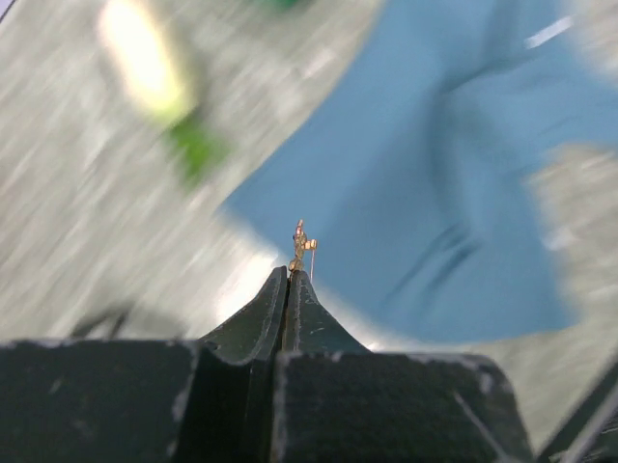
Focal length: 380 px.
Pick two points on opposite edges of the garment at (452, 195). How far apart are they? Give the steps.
Actual size ≈ 32.6 cm
Endpoints: (361, 309), (570, 49)
Size in pixels = √((570 − 361)² + (309 − 49)²) = 334 px
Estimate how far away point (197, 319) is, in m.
0.39
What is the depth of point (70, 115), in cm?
38.2
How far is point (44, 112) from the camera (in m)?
0.38
